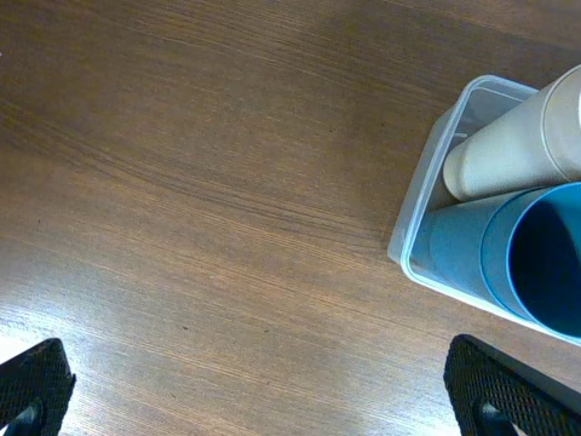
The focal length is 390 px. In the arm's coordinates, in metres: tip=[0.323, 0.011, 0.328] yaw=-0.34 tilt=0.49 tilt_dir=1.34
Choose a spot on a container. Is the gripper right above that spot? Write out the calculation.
Container: pixel (492, 96)
Where the gripper would land: (278, 258)
Gap right in the picture ≈ 0.181 m
Gap up in the picture ≈ 0.147 m
Picture right, in the arm's axes = (cos(yaw), sin(yaw)) = (cos(-0.34), sin(-0.34)) = (0.943, -0.333)
Picture up, in the arm's axes = (-sin(yaw), cos(yaw)) = (0.333, 0.943)
Move = gap right × picture right + gap up × picture up = 0.181 × (0.943, -0.333) + 0.147 × (0.333, 0.943) = (0.220, 0.078) m
Goal = tip + move = (0.323, 0.011) + (0.220, 0.078) = (0.543, 0.089) m
Distance to move = √(0.220² + 0.078²) = 0.233 m
Lined up (within 0.02 m)? 0.233 ≥ 0.02, so no
